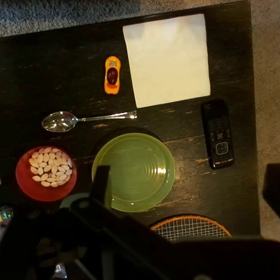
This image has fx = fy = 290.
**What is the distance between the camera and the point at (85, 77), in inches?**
~22.8 in

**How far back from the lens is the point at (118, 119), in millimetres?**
~611 mm

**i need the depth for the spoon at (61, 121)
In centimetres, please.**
~57.7 cm

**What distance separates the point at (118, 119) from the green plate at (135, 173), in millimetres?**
~131 mm

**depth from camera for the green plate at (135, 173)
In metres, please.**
~0.650 m

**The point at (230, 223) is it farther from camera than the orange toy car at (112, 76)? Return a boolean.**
true

